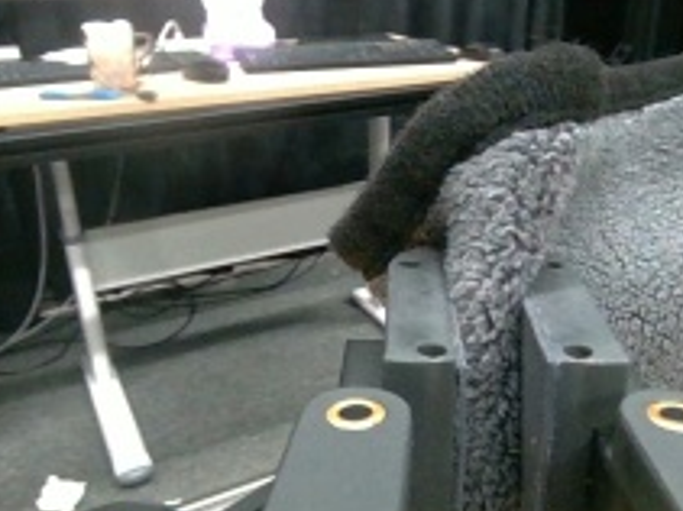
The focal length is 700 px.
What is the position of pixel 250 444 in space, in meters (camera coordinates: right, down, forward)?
(-0.184, 0.394, 1.472)

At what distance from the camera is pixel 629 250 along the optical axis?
0.125 meters

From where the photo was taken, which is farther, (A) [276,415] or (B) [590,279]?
(A) [276,415]

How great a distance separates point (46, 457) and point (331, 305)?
0.831 meters

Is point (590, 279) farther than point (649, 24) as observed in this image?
No

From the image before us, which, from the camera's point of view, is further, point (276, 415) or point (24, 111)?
point (276, 415)

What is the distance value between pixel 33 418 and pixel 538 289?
5.595 ft

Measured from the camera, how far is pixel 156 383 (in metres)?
1.690

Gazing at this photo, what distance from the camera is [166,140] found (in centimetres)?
101.9

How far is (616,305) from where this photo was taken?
0.121 metres

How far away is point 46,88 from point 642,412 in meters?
1.242

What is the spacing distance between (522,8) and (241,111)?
1421 mm

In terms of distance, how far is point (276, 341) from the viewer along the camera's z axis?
6.042 ft

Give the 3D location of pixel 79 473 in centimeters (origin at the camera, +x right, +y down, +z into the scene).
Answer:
(-51.5, 43.4, 142.9)

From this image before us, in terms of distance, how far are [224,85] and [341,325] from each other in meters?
0.859

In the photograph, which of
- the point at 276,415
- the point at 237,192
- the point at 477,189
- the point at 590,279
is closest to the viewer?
the point at 477,189

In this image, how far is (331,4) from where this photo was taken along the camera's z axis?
1771mm

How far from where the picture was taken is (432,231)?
0.108m

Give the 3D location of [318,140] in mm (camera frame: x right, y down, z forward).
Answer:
(-59, -330, 2040)

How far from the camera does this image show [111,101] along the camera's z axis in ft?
3.590

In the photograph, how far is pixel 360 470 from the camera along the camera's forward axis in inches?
2.51

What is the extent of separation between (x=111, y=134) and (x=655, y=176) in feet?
3.076

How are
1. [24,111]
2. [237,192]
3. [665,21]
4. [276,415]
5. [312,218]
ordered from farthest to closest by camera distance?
1. [237,192]
2. [312,218]
3. [276,415]
4. [665,21]
5. [24,111]
